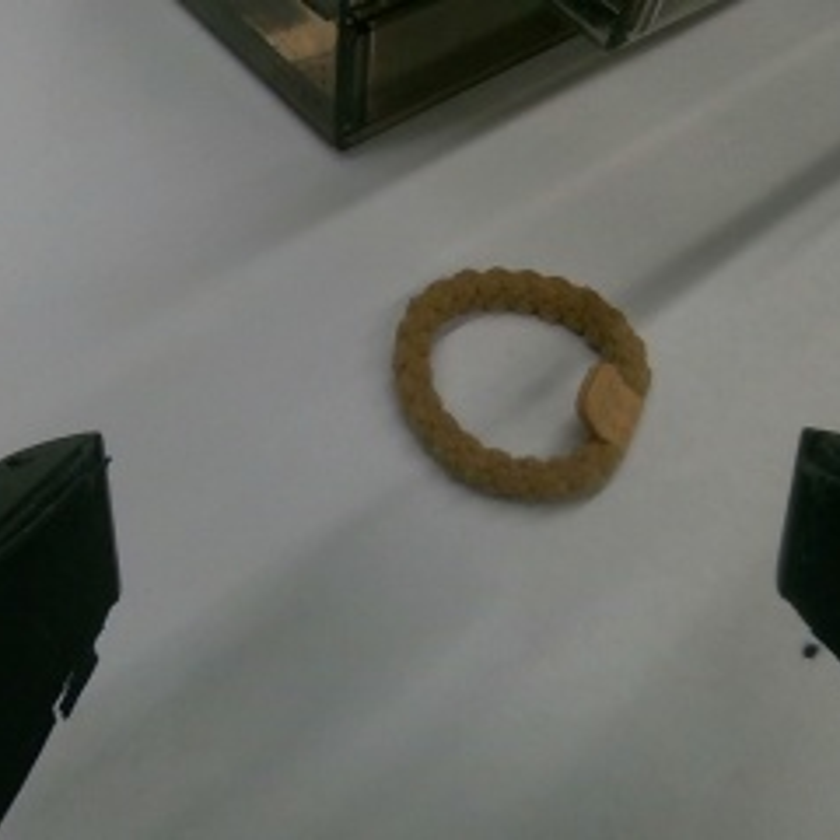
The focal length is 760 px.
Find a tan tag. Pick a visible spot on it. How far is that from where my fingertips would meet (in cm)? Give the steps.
Where the fingertips would meet: pixel (432, 470), depth ~ 11.4 cm
Tan tag: pixel (610, 404), depth ~ 15.6 cm
Ahead = object depth - fingertip depth = 15.6 - 11.4 = 4.2 cm
Right of the fingertips ~ 4.0 cm
Down from the fingertips ~ -1.1 cm
Straight-line distance = sqrt(ahead**2 + right**2 + down**2) = sqrt(4.2**2 + 4.0**2 + (-1.1)**2) = 5.9 cm
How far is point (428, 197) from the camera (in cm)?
19.3
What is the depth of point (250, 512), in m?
0.149
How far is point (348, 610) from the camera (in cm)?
14.1
